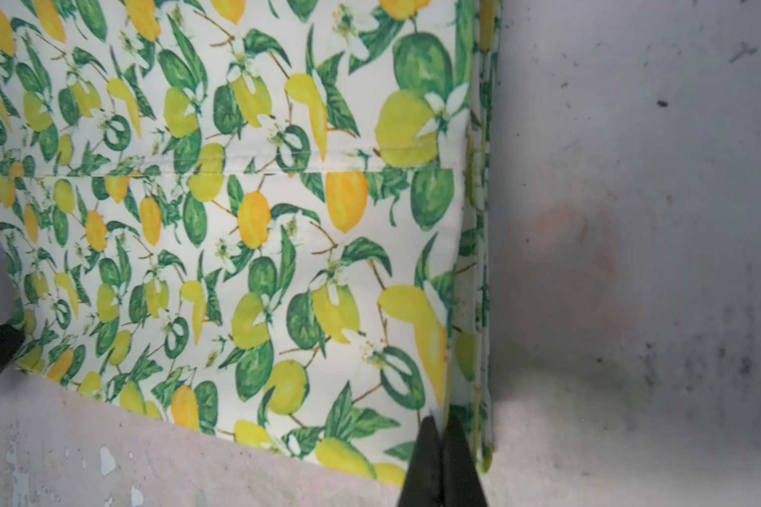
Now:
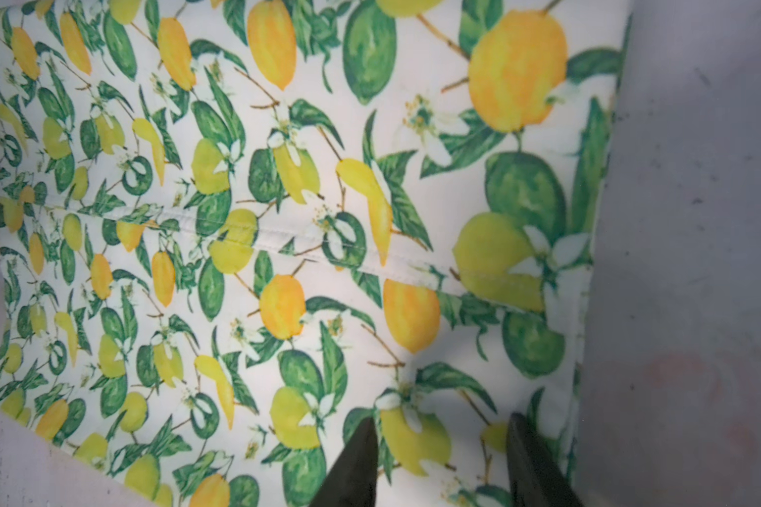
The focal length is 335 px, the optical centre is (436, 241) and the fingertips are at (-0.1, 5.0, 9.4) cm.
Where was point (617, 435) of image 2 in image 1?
[518, 280]
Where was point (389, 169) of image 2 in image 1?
[326, 73]
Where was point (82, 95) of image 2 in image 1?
[57, 65]
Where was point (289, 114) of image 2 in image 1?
[244, 45]
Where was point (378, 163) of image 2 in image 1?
[317, 71]
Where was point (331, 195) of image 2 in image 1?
[281, 113]
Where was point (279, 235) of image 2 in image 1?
[242, 159]
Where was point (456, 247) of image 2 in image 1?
[377, 128]
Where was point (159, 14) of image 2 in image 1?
out of view
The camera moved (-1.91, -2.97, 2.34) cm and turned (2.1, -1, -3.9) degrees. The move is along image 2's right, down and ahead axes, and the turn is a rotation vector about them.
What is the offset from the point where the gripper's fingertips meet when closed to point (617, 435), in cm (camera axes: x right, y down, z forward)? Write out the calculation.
Same point in image 1: (518, 280)
Lens distortion: small
Corrected for the turn = (518, 280) rotated by (-2.1, 1, 3.9) degrees = (521, 298)
Shift in y = 298 - 435 = -137 px
Pixels from centre = 298 - 241 = 57 px
Depth = (focal length * move down - pixels from centre * move ahead) / shift = (335 * (-2.97) - 57 * 2.34) / (-137) = (-994.95 - 133.38) / (-137) = -1128.33 / (-137) = 8.2 cm
Right of the camera ≈ 4.4 cm
Down from the camera ≈ 4.5 cm
From the fingertips = (right, down, depth) - fingertips = (4.4, 4.5, 8.2) - (-0.1, 5.0, 9.4) = (4.5, -0.5, -1.2) cm
Would the fingertips close on that exact spot? maybe
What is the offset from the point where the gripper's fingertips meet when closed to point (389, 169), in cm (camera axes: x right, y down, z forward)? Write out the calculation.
Same point in image 1: (326, 73)
Lens distortion: small, but non-square pixels can throw off triangulation
Depth by eye ≈ 9.7 cm
Right of the camera = (x - centre x) * depth / focal length = (389 - 436) * 9.7 / 335 = -1.4 cm
Down from the camera = (y - centre y) * depth / focal length = (169 - 241) * 9.7 / 335 = -2.1 cm
From the fingertips = (right, down, depth) - fingertips = (-1.4, -2.1, 9.7) - (-0.1, 5.0, 9.4) = (-1.3, -7.1, 0.3) cm
Would the fingertips close on that exact spot? no
